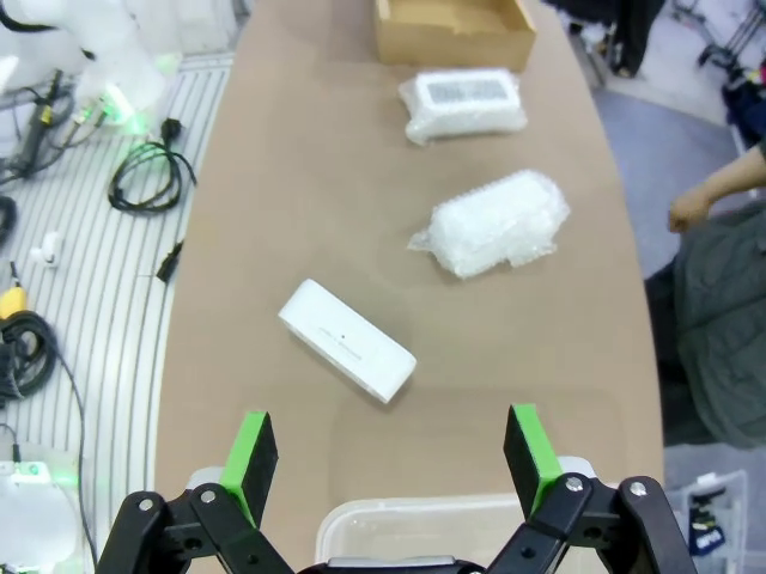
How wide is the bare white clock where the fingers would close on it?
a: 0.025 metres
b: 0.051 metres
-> b: 0.051 metres
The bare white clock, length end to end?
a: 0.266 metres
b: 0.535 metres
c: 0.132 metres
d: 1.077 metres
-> c: 0.132 metres
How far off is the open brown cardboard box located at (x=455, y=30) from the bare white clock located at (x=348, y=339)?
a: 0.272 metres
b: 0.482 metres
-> b: 0.482 metres
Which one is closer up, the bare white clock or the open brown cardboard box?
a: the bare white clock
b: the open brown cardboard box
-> a: the bare white clock
